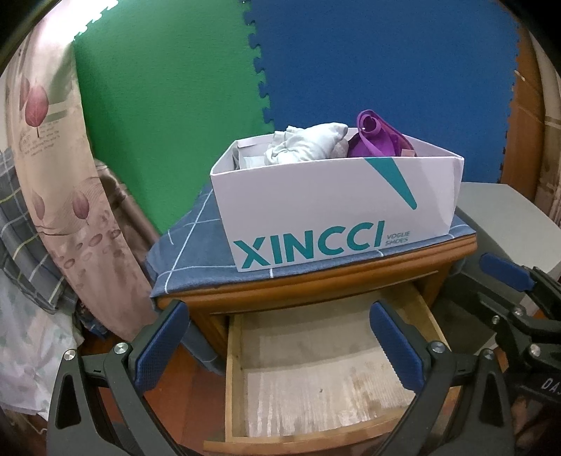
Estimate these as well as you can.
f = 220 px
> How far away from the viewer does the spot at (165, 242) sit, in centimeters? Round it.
55 cm
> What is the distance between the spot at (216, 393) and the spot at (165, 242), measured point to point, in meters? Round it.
0.48 m
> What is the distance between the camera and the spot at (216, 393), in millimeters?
506 mm
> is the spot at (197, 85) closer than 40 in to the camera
Yes
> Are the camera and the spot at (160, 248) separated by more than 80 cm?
No
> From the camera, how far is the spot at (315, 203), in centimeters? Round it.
20 cm
